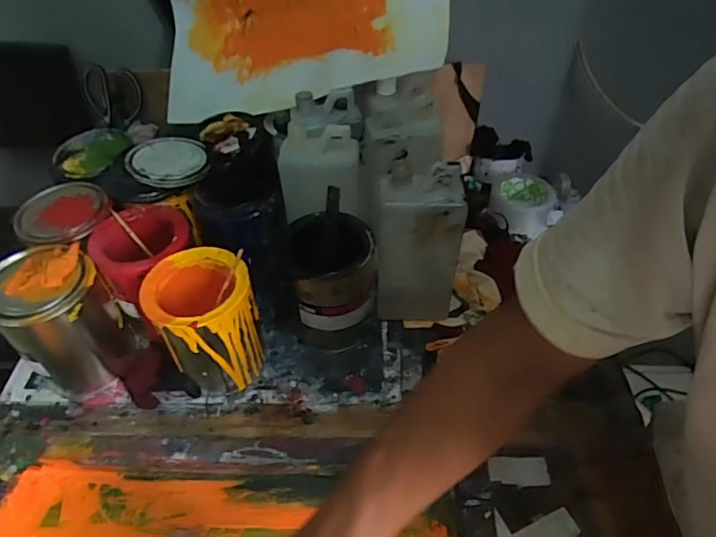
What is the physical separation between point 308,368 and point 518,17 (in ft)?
1.957

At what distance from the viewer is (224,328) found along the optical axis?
513 millimetres

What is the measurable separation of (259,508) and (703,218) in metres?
0.460

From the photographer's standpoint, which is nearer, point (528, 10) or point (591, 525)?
point (591, 525)

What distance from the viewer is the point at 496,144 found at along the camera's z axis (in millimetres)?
874

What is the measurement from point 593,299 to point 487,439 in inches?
5.47

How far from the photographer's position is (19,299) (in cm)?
50.8

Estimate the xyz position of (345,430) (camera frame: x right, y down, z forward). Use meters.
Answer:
(-0.014, 0.181, 0.558)

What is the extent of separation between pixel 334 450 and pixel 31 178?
0.827 metres

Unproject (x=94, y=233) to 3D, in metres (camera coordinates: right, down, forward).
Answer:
(-0.307, -0.040, 0.588)

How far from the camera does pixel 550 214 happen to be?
30.41 inches

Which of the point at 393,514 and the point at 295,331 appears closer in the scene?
the point at 393,514

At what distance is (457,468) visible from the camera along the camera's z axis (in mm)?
369

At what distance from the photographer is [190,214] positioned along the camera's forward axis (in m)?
0.645

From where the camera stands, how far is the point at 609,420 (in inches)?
22.39

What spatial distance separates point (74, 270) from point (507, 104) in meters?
0.689

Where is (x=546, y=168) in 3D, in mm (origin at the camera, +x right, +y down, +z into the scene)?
(353, -188, 925)

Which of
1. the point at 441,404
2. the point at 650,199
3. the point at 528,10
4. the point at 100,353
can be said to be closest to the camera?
the point at 650,199

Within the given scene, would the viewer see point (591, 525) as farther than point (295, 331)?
No

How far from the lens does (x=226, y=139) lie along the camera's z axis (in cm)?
66.7

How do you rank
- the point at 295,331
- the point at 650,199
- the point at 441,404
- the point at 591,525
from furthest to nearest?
1. the point at 295,331
2. the point at 591,525
3. the point at 441,404
4. the point at 650,199

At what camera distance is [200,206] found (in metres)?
0.617

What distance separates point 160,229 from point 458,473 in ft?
1.470
